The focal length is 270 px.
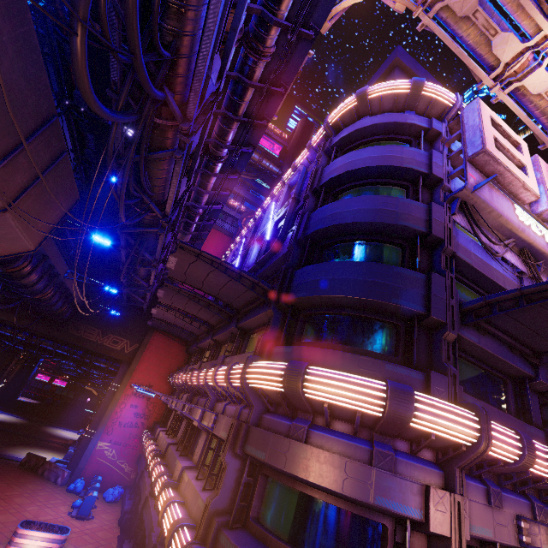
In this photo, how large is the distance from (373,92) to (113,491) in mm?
30800

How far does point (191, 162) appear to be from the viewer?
1265 cm

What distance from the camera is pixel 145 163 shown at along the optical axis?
8.34 meters

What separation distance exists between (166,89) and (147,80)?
1.38 m

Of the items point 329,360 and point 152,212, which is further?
point 152,212

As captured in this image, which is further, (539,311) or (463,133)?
(463,133)

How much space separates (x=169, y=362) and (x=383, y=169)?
24.2m

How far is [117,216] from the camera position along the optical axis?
902 inches

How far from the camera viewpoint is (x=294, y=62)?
9352 millimetres

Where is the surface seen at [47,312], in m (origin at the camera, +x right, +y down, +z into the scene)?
(-17.18, 2.89, 20.78)

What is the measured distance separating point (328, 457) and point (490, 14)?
1738cm

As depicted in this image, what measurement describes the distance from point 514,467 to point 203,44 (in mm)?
11749

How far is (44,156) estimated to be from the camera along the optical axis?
26.6 feet

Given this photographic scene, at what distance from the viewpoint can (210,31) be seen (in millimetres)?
5387

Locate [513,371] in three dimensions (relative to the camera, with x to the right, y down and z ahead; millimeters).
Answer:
(8127, 3300, 9305)

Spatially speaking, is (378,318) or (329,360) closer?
(329,360)

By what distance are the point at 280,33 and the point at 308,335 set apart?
986 cm

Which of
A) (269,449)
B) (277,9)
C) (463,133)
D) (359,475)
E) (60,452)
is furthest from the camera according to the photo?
(60,452)

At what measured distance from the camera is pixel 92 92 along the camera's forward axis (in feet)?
14.0

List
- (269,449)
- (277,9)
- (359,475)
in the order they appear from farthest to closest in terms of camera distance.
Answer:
(277,9), (269,449), (359,475)

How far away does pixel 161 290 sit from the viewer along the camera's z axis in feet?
51.0

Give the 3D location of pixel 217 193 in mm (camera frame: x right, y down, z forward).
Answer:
(-3083, -4448, 15062)

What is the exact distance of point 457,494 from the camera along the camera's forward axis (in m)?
5.90
